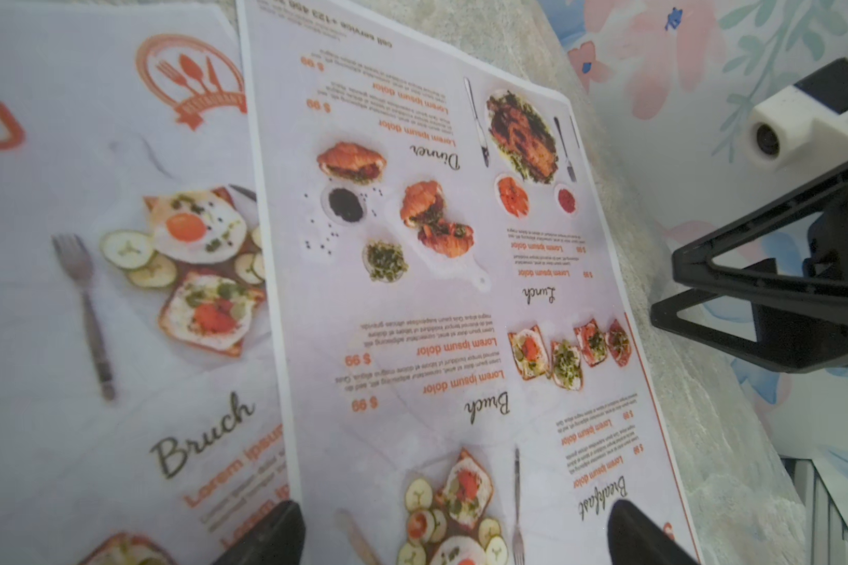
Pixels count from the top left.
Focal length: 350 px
Distance from the claw tips to the top menu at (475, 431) is estimated at 50 millimetres.
The gripper-frame move from the fingertips to the menus at (126, 469) is 82 millimetres to the left, 17 millimetres up and 1 millimetre back.
